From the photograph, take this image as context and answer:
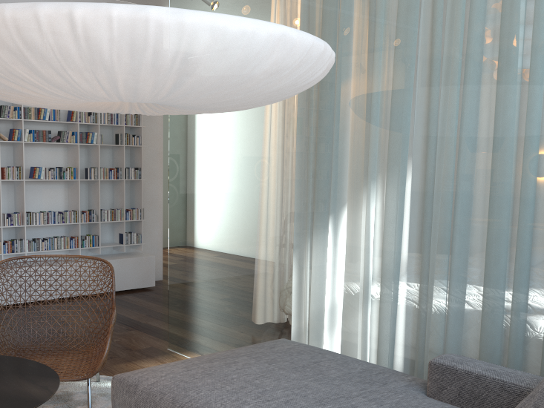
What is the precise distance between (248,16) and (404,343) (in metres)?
1.94

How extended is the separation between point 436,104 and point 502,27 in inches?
15.1

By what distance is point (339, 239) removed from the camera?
3196mm

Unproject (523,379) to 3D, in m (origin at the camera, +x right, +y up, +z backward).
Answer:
(0.84, -0.59, -2.19)

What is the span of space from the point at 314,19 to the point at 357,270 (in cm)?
124

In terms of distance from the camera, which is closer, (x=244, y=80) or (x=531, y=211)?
(x=244, y=80)

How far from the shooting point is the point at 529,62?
2496 mm

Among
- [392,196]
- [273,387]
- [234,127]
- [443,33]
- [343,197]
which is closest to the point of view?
[273,387]

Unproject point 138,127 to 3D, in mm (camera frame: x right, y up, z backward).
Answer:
(-1310, 750, -6434)

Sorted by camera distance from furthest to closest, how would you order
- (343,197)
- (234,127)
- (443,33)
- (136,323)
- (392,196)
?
(136,323)
(234,127)
(343,197)
(392,196)
(443,33)

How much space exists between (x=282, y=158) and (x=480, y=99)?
3.75 ft

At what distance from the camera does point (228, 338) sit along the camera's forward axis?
12.6ft

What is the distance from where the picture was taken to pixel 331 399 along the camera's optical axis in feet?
7.42

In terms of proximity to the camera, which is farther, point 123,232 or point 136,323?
point 123,232

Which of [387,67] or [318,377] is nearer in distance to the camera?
[318,377]

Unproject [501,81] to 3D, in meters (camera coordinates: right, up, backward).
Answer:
(0.87, 0.47, -2.58)

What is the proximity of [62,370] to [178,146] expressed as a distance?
5.24 feet

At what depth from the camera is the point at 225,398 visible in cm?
226

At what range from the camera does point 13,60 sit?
179cm

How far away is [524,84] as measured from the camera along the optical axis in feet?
8.24

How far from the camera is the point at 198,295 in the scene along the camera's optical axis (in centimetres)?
407

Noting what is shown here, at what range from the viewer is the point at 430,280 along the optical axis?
2824 mm

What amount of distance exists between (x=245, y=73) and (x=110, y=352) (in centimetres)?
284
